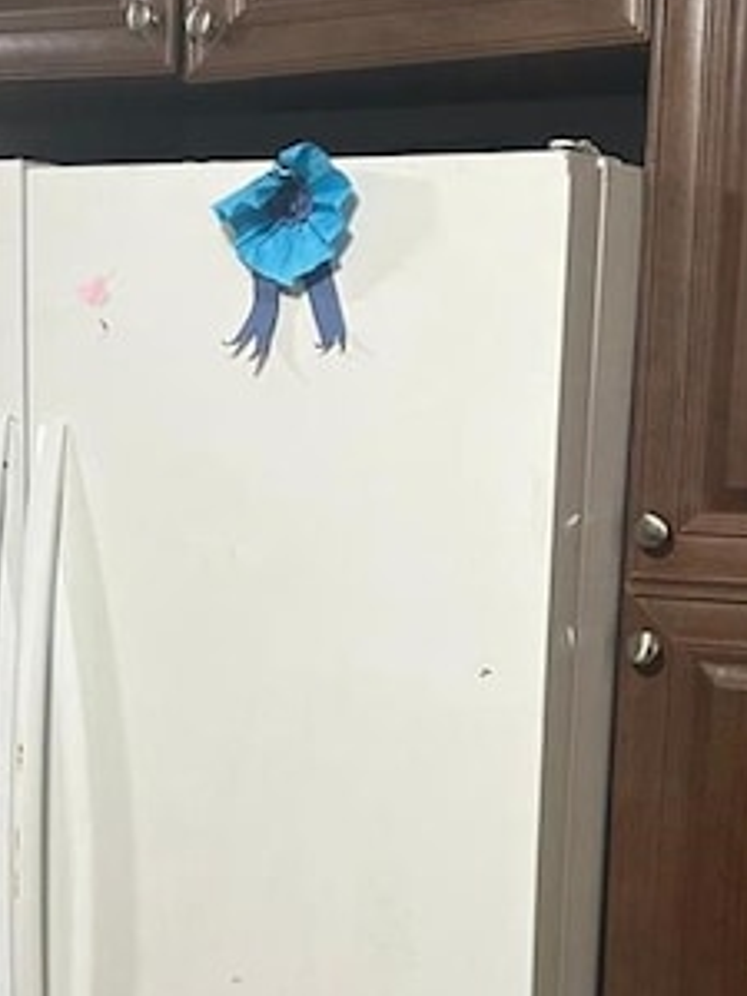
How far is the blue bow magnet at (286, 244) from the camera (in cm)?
192.5
